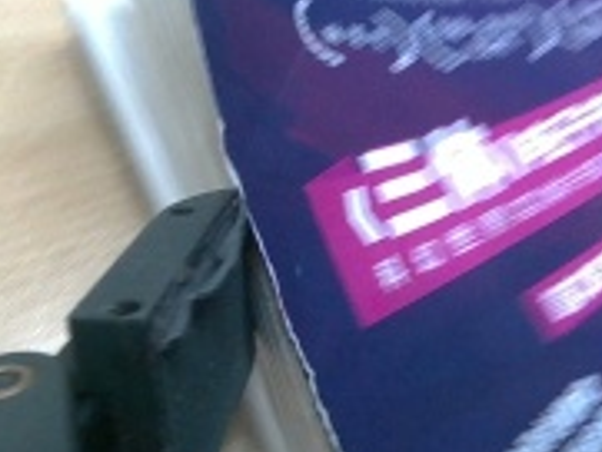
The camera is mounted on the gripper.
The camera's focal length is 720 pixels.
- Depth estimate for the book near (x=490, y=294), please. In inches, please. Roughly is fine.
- roughly 5 in
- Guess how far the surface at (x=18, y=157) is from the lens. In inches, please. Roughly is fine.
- roughly 5 in
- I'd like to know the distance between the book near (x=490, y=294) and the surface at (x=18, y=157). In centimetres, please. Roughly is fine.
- roughly 8 cm
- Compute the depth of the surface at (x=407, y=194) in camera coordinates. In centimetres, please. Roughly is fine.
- roughly 13 cm
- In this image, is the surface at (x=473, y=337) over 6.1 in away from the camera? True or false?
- false
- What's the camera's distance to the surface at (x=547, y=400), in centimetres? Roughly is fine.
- roughly 12 cm
